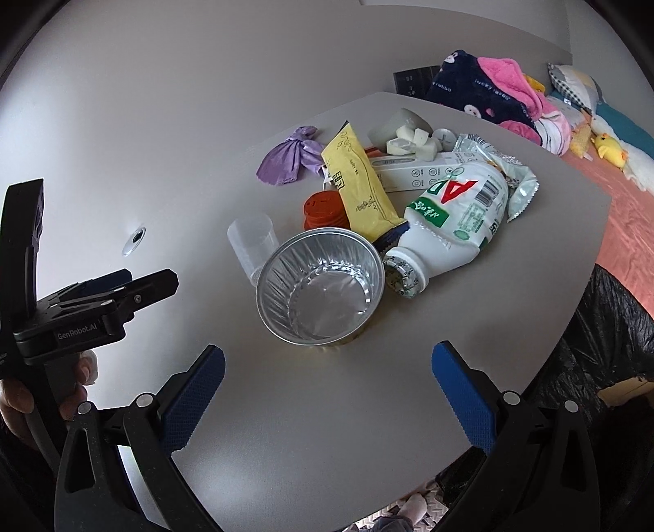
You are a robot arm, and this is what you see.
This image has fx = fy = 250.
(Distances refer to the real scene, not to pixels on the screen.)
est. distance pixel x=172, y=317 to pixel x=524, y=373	306 millimeters
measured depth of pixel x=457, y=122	296 millimeters
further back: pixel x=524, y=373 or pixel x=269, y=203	pixel x=269, y=203
